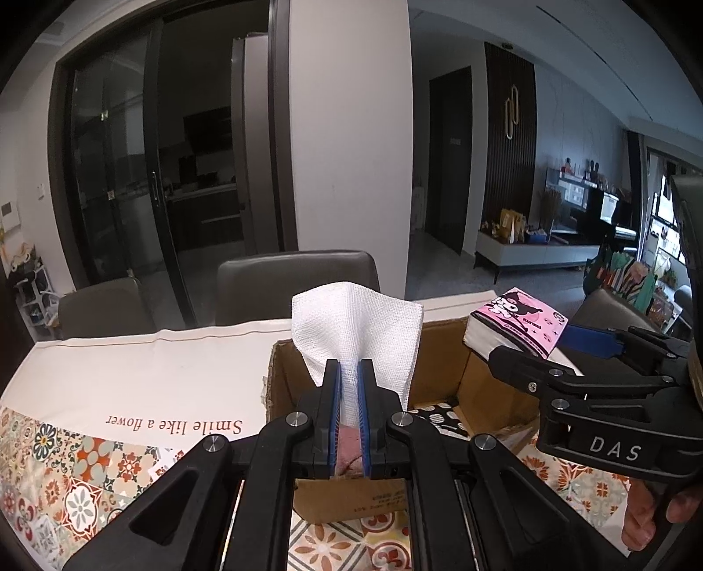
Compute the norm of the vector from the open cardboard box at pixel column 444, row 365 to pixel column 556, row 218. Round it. 294 cm.
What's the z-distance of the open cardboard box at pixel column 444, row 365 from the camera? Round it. 31 cm.
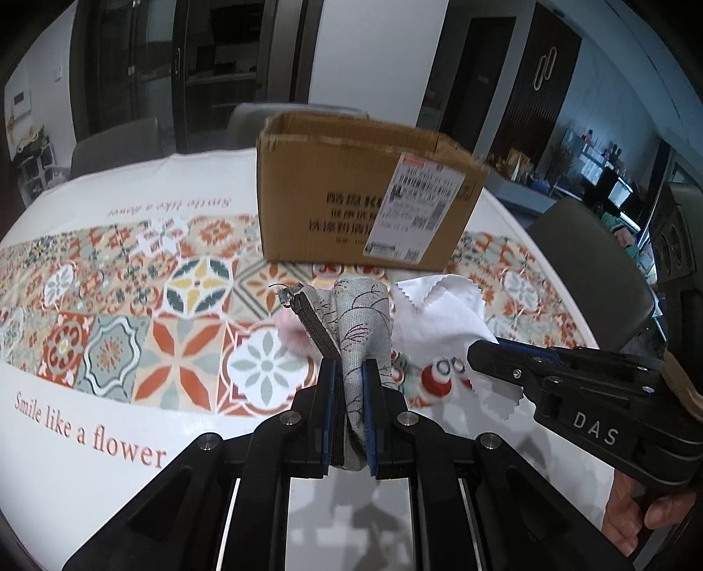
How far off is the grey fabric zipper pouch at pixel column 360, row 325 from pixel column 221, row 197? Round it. 39 cm.
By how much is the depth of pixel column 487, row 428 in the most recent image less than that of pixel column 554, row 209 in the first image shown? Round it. 171 cm.
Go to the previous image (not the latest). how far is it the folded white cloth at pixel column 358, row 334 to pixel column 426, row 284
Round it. 215 cm.
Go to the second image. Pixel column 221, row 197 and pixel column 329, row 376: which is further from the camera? Pixel column 221, row 197.
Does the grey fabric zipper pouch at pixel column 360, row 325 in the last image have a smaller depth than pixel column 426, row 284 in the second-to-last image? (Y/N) Y.
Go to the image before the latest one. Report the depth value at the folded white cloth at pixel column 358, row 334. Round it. 14 cm.
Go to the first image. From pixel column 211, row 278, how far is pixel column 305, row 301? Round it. 250 cm.
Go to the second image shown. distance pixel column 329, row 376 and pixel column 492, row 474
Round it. 7 cm.
